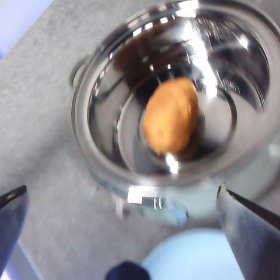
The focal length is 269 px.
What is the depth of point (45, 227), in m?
0.44
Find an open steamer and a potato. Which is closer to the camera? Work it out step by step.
Open steamer: pixel (108, 171), depth ~ 27.4 cm
Potato: pixel (170, 115), depth ~ 30.4 cm
Compare the depths: 27.4 < 30.4
Answer: open steamer
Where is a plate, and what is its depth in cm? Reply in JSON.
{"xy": [197, 261], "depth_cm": 32.0}
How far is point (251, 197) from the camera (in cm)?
29.7
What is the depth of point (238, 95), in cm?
33.6
